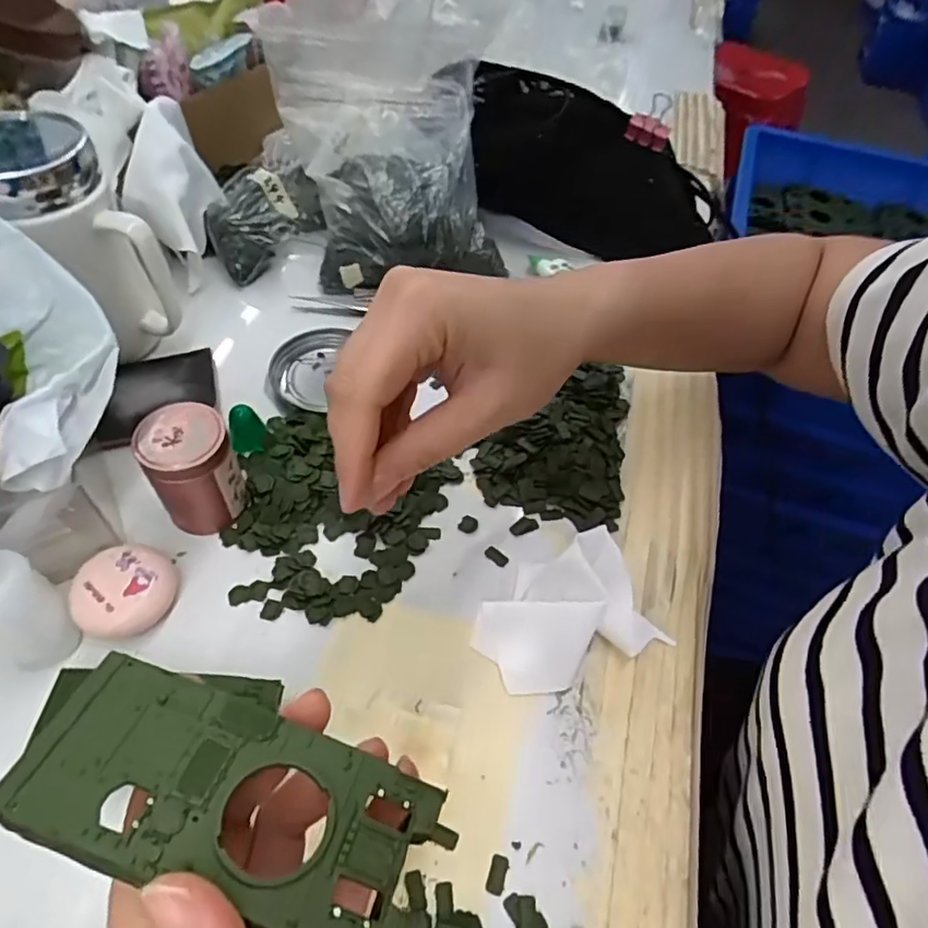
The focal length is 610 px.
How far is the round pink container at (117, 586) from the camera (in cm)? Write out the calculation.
Endpoints: (68, 591), (178, 590)
Physical size ~ 5.7 cm
Apparent size = sqrt((178 - 68)**2 + (591 - 590)**2) = 110 px
Distance from the camera = focal length * physical size / apparent size = 610 * 5.7 / 110 = 31.6 cm
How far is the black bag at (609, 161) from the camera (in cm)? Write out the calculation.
Endpoints: (471, 121), (710, 225)
Physical size ~ 22.6 cm
Apparent size = sqrt((710 - 471)**2 + (225 - 121)**2) = 261 px
Distance from the camera = focal length * physical size / apparent size = 610 * 22.6 / 261 = 52.8 cm
